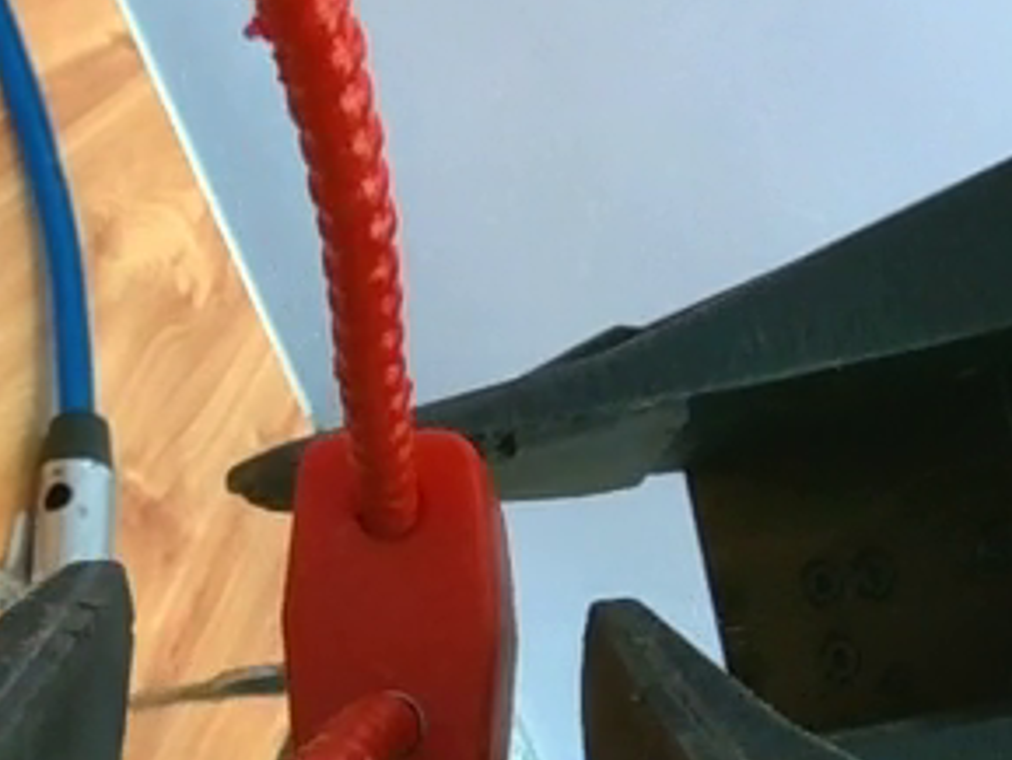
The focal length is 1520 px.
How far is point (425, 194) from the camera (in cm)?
73.3
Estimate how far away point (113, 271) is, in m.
0.568
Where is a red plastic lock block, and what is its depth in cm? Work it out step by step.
Position in the image: (400, 621)
Edge pixels: (285, 619), (513, 619)
Span in the image = 513 - 285 = 228 px
Actual span: about 2.1 cm
Distance = focal length * actual span / span in the image = 1520 * 2.1 / 228 = 14.0 cm
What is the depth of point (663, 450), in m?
0.175
